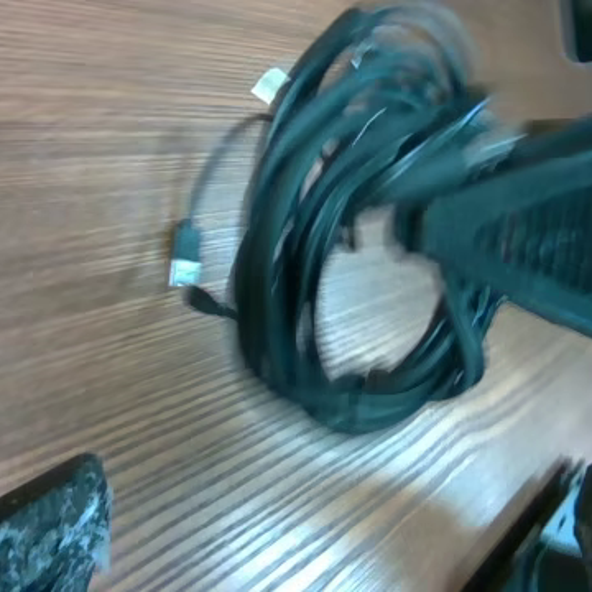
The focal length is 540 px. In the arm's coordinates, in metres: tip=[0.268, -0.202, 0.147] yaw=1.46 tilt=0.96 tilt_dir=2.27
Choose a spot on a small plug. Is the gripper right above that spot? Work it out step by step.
Small plug: pixel (186, 262)
Where the gripper would land: (58, 431)
Offset right in the picture ≈ 0.050 m
Offset up in the picture ≈ 0.078 m
Picture right, in the arm's axes = (cos(yaw), sin(yaw)) = (cos(1.46), sin(1.46)) = (0.111, 0.994)
Picture up, in the arm's axes = (-sin(yaw), cos(yaw)) = (-0.994, 0.111)
Move = offset right × picture right + offset up × picture up = 0.050 × (0.111, 0.994) + 0.078 × (-0.994, 0.111) = (-0.072, 0.058) m
Goal = tip + move = (0.268, -0.202) + (-0.072, 0.058) = (0.196, -0.144) m
Length of the move = √((-0.072)² + 0.058²) = 0.092 m
Lined up (within 0.02 m)? 0.092 ≥ 0.02, so no
